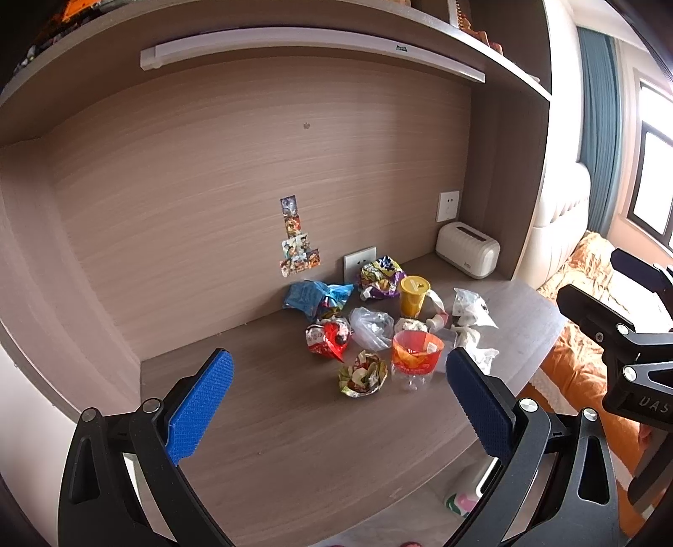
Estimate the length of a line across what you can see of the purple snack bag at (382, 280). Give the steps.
Physical span ≈ 9.5 cm
Edges: (381, 256), (383, 299)
Span in the image = sqrt((383 - 381)^2 + (299 - 256)^2) = 43 px
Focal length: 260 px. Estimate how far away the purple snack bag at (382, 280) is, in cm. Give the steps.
Distance = focal length * physical span / span in the image = 260 * 9.5 / 43 = 57.4 cm
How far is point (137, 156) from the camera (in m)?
0.260
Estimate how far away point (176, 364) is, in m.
0.432
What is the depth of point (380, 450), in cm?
30.8
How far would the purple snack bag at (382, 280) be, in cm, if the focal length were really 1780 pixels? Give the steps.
Distance = focal length * physical span / span in the image = 1780 * 9.5 / 43 = 393.3 cm
